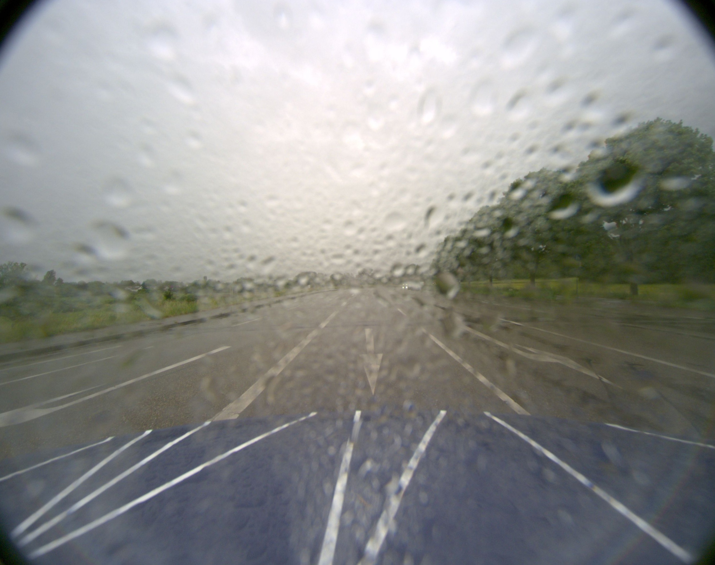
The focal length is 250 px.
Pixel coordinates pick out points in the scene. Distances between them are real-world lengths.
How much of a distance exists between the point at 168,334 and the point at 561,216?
79.4 ft

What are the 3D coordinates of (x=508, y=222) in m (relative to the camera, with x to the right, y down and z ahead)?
(14.34, -5.98, 24.01)

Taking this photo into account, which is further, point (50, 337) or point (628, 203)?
point (628, 203)

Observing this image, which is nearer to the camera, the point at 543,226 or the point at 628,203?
the point at 628,203

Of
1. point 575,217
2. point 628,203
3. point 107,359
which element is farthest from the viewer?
point 575,217

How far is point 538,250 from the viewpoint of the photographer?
928 inches

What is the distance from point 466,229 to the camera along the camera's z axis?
35.9 m

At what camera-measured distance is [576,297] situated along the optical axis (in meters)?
19.4

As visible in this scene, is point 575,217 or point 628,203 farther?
point 575,217

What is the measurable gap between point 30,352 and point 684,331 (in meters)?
21.0

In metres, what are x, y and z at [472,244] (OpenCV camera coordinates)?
(15.37, -5.52, 33.84)

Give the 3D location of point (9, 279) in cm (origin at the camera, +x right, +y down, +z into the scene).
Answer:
(-3861, -65, 2772)

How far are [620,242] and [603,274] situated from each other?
1820 inches

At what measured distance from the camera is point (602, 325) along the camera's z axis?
27.9ft

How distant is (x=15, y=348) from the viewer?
26.1ft

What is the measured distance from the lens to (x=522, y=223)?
23.7 m

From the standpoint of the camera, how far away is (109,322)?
11017 mm

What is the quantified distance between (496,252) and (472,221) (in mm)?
5948

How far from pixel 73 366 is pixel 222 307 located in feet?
40.0

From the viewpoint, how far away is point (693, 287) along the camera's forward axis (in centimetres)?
3023

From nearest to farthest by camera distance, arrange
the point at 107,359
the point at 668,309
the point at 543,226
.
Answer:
the point at 107,359 → the point at 668,309 → the point at 543,226

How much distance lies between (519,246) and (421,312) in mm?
18340

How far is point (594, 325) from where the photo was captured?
333 inches
